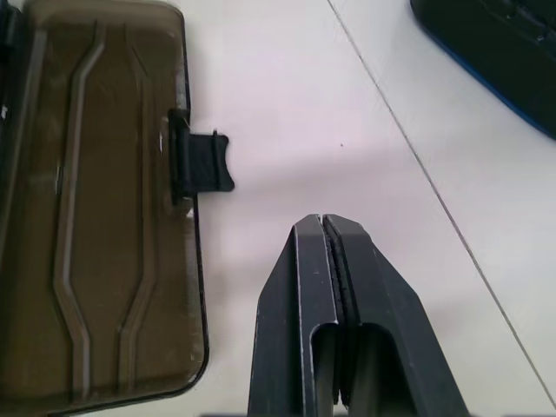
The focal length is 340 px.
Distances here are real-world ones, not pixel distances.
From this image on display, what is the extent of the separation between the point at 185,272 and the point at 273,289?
95 mm

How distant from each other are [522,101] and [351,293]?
287mm

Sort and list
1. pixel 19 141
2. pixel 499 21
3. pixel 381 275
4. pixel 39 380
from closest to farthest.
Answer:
1. pixel 381 275
2. pixel 39 380
3. pixel 19 141
4. pixel 499 21

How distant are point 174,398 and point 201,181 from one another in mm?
98

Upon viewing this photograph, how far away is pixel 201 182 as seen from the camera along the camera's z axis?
0.573 ft

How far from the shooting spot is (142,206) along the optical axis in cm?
16.3

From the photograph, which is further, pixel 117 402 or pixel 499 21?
pixel 499 21

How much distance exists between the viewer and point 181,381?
0.449ft

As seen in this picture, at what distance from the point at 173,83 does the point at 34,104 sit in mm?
72

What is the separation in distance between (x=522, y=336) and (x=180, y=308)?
19.2 centimetres

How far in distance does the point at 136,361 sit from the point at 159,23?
0.197 meters

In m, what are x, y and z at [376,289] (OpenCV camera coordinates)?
(0.019, 0.015, 0.064)

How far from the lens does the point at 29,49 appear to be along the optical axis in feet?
0.615

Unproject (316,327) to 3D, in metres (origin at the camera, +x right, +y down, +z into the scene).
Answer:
(0.007, 0.020, 0.058)

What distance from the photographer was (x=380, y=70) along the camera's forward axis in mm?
267

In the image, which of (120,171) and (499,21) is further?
(499,21)

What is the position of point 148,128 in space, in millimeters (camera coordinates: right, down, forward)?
(-66, -42, 181)

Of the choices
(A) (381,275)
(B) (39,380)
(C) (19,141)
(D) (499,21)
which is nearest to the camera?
(A) (381,275)

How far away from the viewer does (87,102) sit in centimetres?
18.1

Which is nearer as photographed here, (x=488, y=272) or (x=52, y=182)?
(x=52, y=182)

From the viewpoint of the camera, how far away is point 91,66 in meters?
0.191

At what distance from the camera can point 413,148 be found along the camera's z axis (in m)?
0.241

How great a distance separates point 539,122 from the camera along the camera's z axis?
0.266 m
